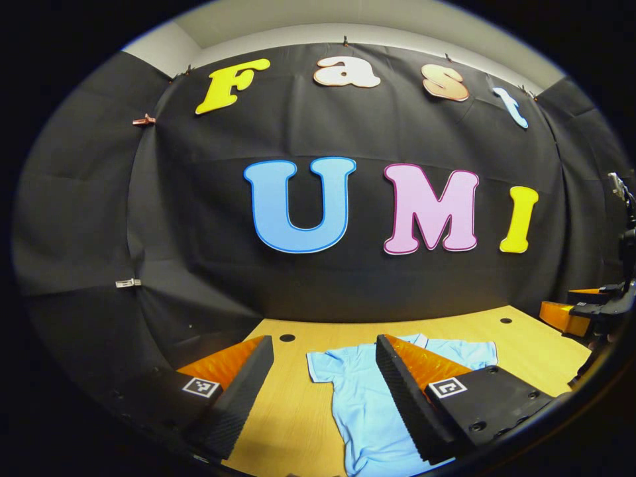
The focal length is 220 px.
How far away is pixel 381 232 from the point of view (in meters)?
0.612

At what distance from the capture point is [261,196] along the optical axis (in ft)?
2.018

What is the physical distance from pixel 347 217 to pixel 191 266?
56.7cm

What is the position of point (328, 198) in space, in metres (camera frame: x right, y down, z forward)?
(0.030, -0.130, 0.603)

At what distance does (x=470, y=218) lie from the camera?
577mm

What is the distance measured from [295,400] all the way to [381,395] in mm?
186

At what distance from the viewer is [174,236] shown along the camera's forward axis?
25.06 inches

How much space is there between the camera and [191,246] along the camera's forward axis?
0.657 metres

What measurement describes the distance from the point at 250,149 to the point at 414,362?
70.5 centimetres

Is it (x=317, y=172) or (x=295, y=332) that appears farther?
(x=295, y=332)

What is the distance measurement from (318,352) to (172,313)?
509 mm

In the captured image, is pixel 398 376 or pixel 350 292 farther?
pixel 350 292

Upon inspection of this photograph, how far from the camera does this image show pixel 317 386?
38.4 centimetres

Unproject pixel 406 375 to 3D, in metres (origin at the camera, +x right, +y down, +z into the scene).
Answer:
(0.043, 0.078, 0.080)

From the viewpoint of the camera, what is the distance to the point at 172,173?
2.053ft

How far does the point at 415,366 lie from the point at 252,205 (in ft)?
2.038

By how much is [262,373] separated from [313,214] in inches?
21.04

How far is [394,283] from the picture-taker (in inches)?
25.48

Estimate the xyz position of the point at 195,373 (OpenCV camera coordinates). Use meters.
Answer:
(-0.066, 0.079, 0.076)

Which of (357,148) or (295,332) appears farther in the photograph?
(295,332)

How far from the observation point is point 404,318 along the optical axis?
68.3cm
